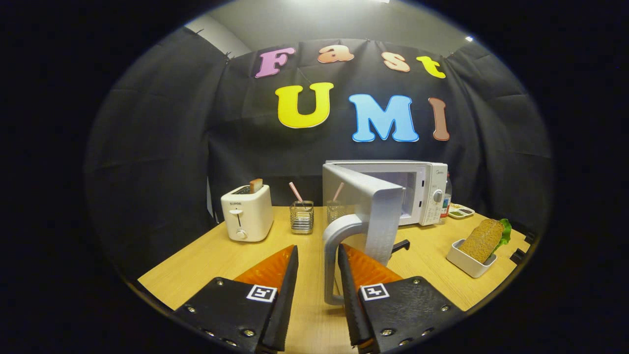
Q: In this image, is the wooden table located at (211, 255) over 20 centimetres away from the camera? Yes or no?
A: Yes
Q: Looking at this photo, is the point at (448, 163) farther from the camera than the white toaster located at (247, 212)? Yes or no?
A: Yes
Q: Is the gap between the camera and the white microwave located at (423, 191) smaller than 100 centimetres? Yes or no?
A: Yes
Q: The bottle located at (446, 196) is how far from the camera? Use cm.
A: Looks like 43.1 centimetres.
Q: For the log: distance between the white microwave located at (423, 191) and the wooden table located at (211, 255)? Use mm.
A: Approximately 675 millimetres.
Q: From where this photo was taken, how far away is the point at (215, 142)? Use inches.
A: The point at (215, 142) sits about 30.9 inches away.
